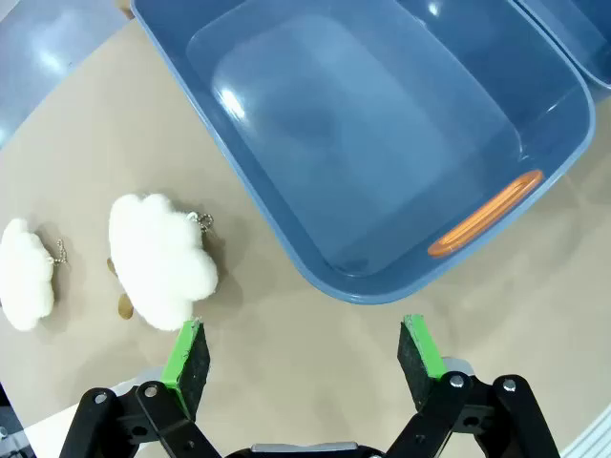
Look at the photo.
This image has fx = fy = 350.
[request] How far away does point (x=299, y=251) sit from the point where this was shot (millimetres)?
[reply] Approximately 158 mm.
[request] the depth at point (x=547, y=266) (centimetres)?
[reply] Approximately 22.4 cm.
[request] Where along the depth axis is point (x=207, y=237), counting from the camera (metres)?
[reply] Approximately 0.254 m.
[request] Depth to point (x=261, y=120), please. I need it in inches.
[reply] Approximately 10.1 in.
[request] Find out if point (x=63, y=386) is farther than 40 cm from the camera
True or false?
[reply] False.
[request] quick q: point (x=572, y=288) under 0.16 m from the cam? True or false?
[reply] False.
